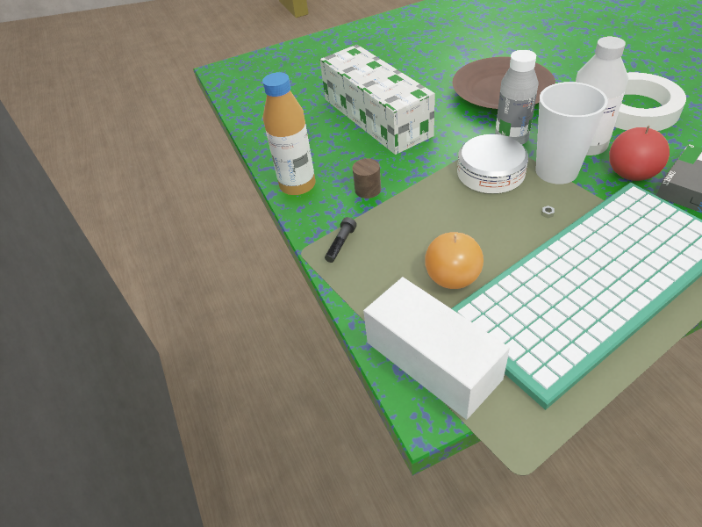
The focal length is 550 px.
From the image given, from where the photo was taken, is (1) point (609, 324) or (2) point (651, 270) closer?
(1) point (609, 324)

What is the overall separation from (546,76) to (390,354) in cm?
53.9

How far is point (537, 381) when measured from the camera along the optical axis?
19.39 inches

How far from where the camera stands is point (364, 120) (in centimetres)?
79.0

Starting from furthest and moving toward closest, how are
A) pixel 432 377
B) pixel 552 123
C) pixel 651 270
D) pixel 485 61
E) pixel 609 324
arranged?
pixel 485 61 > pixel 552 123 > pixel 651 270 > pixel 609 324 > pixel 432 377

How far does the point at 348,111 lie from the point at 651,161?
409 millimetres

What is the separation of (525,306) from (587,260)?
0.09 m

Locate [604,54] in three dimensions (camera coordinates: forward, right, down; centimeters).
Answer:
(63.8, 29.2, -24.1)

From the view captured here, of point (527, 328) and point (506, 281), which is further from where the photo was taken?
point (506, 281)

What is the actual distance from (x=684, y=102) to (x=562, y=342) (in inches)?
17.48

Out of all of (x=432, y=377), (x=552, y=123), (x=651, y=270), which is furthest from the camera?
(x=552, y=123)

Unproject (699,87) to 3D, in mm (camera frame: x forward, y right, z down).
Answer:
(802, 506, -255)

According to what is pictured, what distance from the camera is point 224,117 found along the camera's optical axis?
86.5 centimetres

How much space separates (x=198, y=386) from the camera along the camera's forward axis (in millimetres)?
1362

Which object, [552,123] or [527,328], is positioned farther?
[552,123]

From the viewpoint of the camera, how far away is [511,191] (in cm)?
68.7

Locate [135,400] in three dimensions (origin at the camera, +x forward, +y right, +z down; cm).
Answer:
(99.2, -38.7, 24.5)

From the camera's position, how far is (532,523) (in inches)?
42.58

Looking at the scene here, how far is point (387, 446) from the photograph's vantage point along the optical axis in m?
1.21

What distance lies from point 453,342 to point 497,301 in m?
0.10

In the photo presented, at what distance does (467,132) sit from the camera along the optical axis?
30.70 inches

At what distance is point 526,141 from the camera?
2.469 ft

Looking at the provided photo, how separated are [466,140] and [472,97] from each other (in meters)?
0.09
